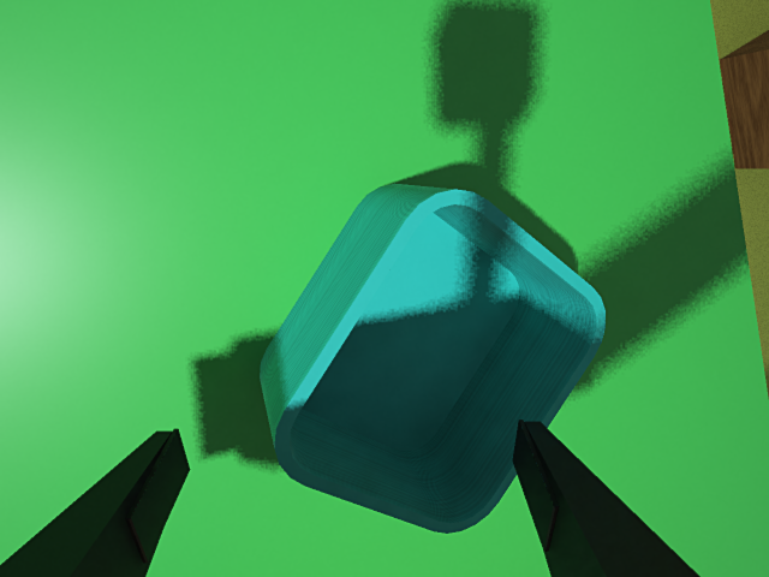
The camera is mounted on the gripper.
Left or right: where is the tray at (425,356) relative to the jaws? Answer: right
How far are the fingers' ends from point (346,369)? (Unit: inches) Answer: 1.9 inches
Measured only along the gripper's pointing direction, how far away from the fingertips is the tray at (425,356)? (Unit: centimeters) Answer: 5.8 centimeters
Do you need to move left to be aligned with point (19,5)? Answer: yes
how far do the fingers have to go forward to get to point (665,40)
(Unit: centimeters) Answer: 12.4 centimeters
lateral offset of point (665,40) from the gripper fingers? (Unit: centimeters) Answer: right: 14.0 centimeters
